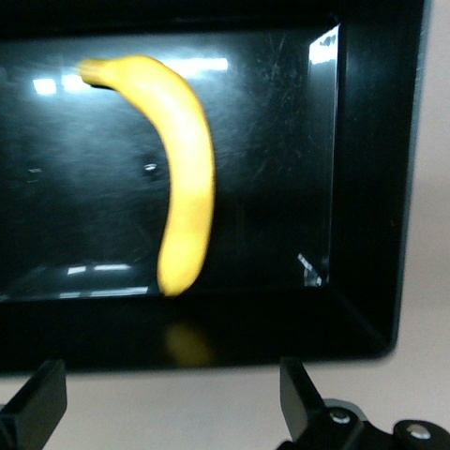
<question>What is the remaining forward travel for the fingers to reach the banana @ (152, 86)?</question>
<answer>9.7 cm</answer>
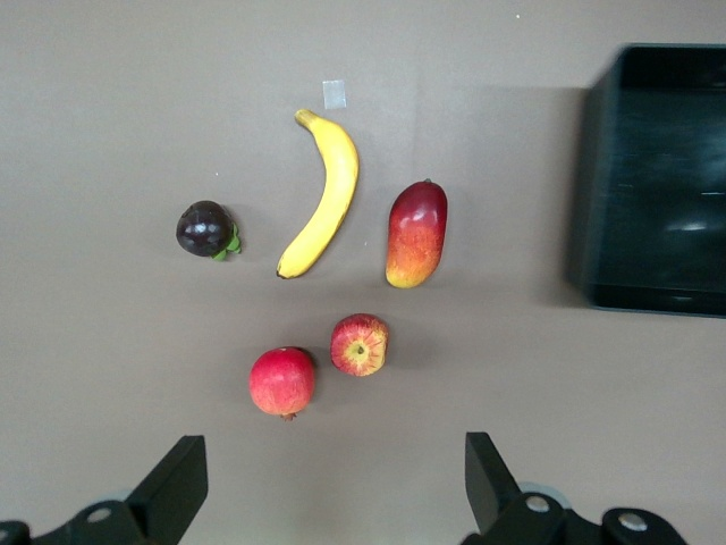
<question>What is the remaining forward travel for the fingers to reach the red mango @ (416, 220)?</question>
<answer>30.7 cm</answer>
